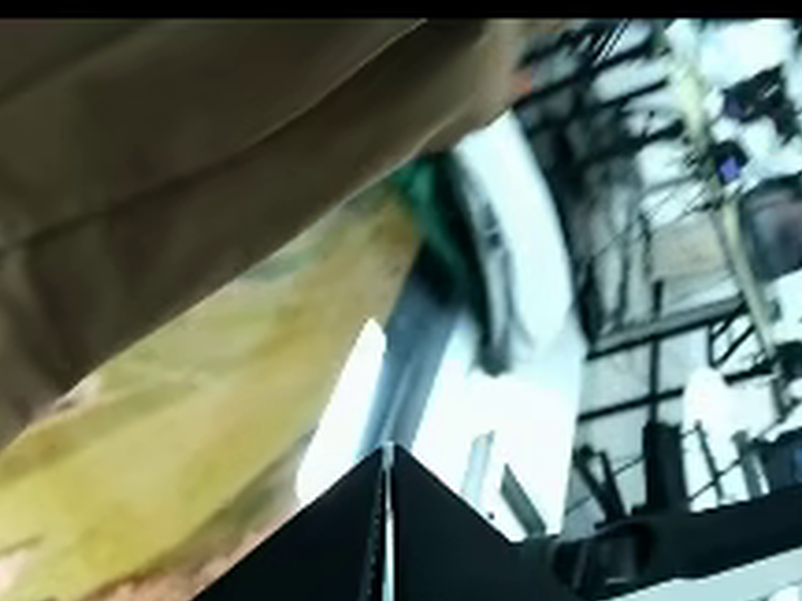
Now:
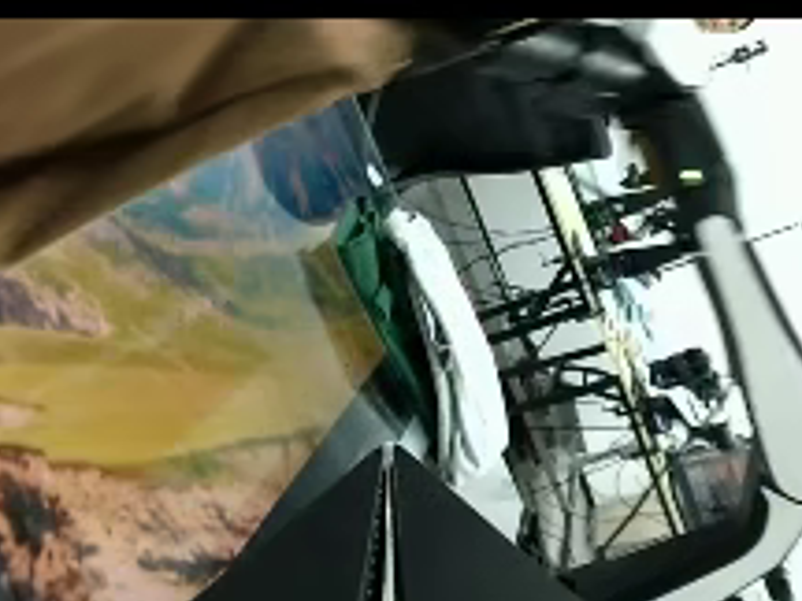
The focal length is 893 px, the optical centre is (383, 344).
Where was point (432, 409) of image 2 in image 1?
[481, 295]
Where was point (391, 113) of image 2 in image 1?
out of view
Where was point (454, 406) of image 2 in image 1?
[506, 293]
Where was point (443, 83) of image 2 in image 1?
out of view
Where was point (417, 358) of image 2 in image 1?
[463, 241]
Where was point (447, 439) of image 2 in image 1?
[499, 328]
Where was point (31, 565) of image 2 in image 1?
out of view
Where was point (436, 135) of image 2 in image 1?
out of view
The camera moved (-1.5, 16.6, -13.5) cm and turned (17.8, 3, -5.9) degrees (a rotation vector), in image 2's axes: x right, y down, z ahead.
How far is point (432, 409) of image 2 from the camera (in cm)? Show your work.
Match in image 1: (481, 295)
Lens distortion: small
Without the rotation = (481, 295) rotated by (-17.8, -3, 5.9) degrees = (426, 585)
Disparity in y = 585 − 409 = 176 px
Pixels from centre = 585 − 344 = 241 px
Depth = (focal length × move down − pixels from centre × move ahead) ÷ disparity = (893 × 16.6 − 241 × (-13.5)) ÷ 176 = (14823.8 − (-3253.5)) ÷ 176 = 18077.3 ÷ 176 = 102.7 cm
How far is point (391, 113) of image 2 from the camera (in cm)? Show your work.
Match in image 1: out of view, so can't triangulate
Estimated depth ≈ 176.9 cm
